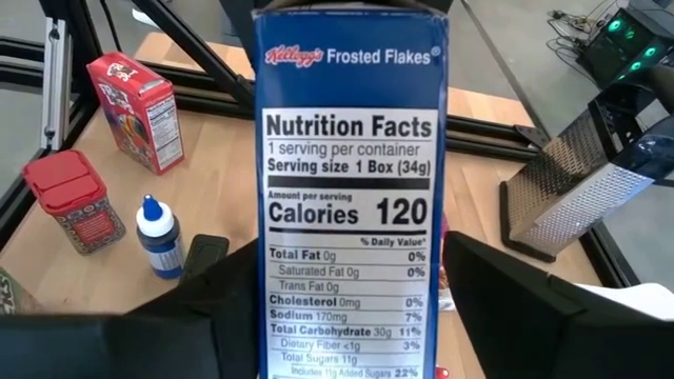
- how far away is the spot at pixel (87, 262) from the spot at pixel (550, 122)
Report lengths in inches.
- approximately 106.5 inches
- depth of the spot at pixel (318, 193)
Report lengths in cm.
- approximately 7.0 centimetres
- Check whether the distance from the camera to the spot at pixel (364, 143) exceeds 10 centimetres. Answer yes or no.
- no
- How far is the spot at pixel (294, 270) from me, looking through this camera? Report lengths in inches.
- approximately 2.9 inches
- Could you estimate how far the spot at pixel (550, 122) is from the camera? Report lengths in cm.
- approximately 235.3 centimetres
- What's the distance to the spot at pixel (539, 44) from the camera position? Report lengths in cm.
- approximately 316.3 centimetres
